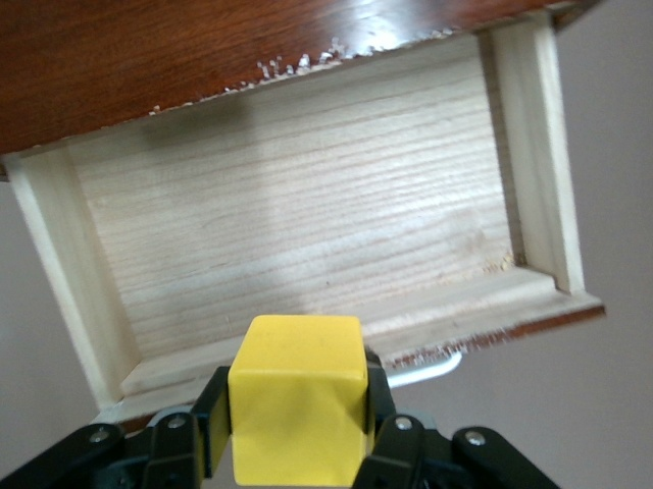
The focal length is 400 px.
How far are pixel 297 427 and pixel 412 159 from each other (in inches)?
8.00

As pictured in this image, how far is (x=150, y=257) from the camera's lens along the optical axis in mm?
282

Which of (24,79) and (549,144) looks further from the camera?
(549,144)

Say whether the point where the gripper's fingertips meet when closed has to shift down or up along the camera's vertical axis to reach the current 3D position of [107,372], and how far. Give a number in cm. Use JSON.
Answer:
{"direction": "down", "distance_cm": 2.3}

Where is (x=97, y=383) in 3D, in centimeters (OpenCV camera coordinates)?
(-14.8, 8.8, 25.0)

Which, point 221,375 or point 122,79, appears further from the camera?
point 122,79

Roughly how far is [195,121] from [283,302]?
0.462 feet

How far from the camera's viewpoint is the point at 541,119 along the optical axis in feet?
0.809

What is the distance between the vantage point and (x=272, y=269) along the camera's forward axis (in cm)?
28.7

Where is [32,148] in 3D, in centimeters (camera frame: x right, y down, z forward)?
(-14.2, -4.7, 18.7)

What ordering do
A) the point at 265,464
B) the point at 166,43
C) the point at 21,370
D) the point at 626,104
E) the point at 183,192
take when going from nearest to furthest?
1. the point at 265,464
2. the point at 166,43
3. the point at 183,192
4. the point at 626,104
5. the point at 21,370

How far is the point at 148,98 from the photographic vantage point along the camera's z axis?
0.607ft

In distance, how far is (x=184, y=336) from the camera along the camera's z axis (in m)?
0.292

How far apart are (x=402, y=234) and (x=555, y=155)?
0.359 ft

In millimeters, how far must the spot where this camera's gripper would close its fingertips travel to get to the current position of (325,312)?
131

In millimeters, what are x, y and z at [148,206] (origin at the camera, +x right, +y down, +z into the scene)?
(-127, -28, 276)

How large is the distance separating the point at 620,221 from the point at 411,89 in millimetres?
241

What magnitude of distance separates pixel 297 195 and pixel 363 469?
0.693 feet

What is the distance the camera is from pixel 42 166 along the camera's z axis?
240 millimetres

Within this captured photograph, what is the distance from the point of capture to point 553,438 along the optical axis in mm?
441

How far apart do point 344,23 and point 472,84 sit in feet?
0.429

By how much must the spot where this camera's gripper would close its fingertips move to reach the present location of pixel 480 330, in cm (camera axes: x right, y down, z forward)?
(10.2, -0.9, 7.4)

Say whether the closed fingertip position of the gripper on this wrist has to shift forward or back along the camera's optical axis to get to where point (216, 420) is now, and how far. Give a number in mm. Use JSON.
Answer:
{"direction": "back", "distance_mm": 35}

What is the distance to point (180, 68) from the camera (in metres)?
0.184

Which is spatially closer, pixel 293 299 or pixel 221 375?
pixel 221 375

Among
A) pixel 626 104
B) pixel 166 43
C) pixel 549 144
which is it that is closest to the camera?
pixel 166 43

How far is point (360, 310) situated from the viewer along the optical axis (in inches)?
11.22
